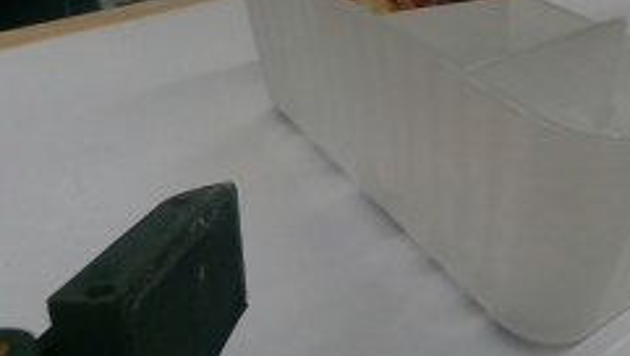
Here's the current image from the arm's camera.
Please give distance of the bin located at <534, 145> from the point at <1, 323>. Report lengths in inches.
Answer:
Best guess: 7.7 in.
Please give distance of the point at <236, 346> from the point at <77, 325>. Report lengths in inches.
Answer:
Best guess: 5.4 in.
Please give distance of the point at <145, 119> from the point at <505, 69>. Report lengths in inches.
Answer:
Best guess: 7.8 in.
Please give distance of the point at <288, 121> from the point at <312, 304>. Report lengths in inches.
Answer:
Best guess: 5.1 in.
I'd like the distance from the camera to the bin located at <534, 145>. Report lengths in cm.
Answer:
Maybe 13.5 cm.
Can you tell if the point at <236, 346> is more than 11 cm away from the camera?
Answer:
yes
